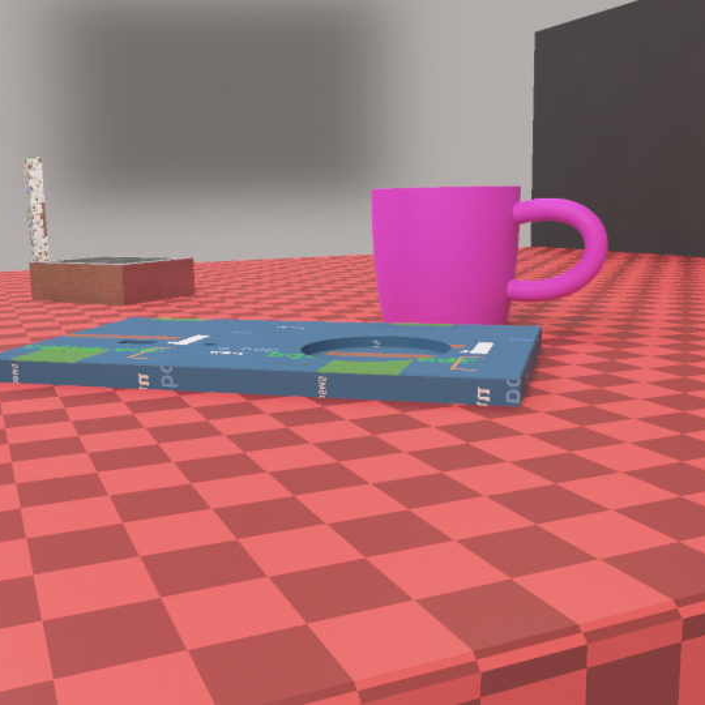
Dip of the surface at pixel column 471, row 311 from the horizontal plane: 80 deg
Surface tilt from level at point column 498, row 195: 90 deg
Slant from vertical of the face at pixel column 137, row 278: 0 deg
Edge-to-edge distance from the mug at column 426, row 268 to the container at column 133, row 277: 16.4 centimetres
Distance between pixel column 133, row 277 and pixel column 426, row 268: 20.6 centimetres
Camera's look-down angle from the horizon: 10 deg
